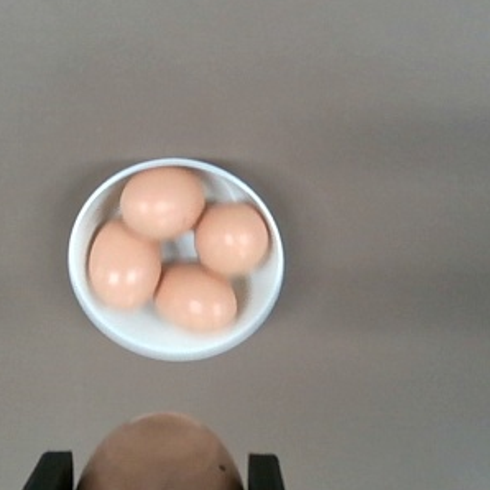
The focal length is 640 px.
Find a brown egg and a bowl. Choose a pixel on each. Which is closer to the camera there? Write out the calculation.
Brown egg: pixel (161, 198), depth ≈ 34.0 cm
Bowl: pixel (143, 332), depth ≈ 38.2 cm
Depths: 34.0 < 38.2
Closer to the camera: brown egg
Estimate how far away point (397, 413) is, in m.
0.450
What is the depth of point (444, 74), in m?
0.360
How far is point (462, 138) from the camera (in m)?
0.374
